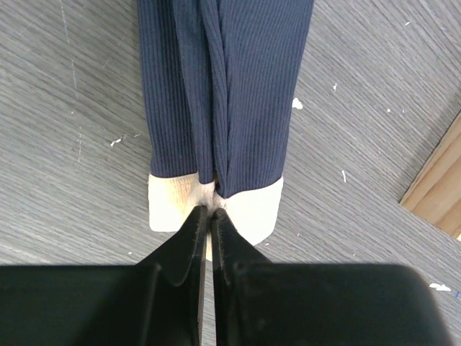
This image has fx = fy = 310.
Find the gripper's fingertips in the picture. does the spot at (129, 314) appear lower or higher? Lower.
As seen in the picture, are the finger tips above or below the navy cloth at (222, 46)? Below.
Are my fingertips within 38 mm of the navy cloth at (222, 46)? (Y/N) N.
